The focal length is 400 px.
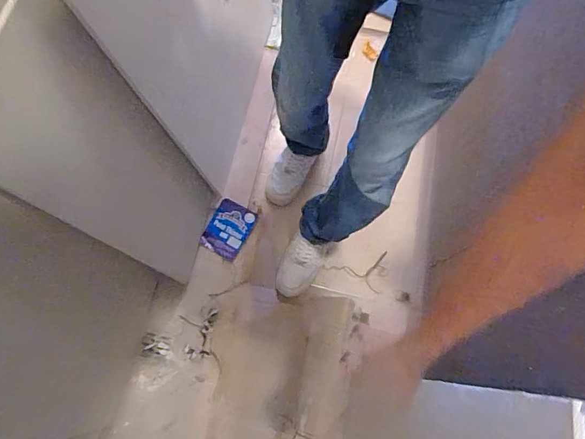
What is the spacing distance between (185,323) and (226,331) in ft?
0.36

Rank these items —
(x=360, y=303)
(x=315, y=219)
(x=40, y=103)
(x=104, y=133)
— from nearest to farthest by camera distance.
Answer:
1. (x=40, y=103)
2. (x=104, y=133)
3. (x=315, y=219)
4. (x=360, y=303)

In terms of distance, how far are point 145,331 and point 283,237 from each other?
434 mm

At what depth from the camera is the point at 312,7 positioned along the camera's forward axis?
557 mm

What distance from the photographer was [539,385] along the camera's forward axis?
0.55 meters

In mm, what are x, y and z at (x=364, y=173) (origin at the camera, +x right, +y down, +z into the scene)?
(121, -77, 688)

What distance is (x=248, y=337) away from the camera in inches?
39.67

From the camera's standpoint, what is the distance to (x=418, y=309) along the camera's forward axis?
3.427 feet

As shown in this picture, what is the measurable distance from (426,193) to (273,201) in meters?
0.42

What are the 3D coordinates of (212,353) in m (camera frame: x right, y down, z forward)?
(-0.205, 0.342, 1.005)

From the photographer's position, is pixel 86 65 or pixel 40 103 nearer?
pixel 40 103

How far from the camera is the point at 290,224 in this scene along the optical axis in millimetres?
1107

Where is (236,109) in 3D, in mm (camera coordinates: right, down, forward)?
(-161, -312, 1125)

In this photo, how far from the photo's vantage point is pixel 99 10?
0.57 m

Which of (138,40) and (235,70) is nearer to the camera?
(138,40)

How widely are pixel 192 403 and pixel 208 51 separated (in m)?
0.86

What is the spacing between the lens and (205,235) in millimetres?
1095

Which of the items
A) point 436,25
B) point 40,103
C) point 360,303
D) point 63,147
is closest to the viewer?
point 436,25

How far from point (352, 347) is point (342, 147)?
61.5cm

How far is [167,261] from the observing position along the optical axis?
0.98 m

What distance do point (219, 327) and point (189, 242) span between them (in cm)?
23.4

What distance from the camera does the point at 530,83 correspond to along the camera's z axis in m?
0.73
